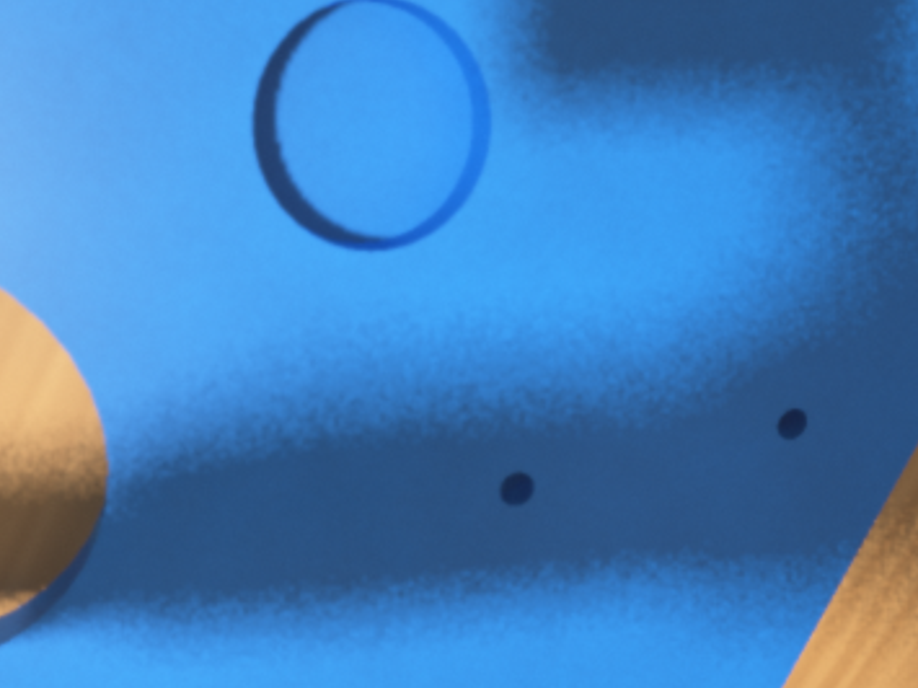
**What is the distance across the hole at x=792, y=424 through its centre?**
0.4 centimeters

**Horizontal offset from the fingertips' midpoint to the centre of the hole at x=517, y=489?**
3.9 centimeters

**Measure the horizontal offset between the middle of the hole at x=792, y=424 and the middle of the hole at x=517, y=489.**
3.9 centimeters

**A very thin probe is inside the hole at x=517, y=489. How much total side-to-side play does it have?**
0.5 centimeters

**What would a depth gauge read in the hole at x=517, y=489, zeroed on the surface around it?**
0.5 centimeters

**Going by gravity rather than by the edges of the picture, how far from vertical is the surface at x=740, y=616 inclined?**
90°

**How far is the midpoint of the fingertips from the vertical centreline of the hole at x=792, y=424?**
7.7 centimeters

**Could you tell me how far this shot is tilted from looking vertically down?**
22°

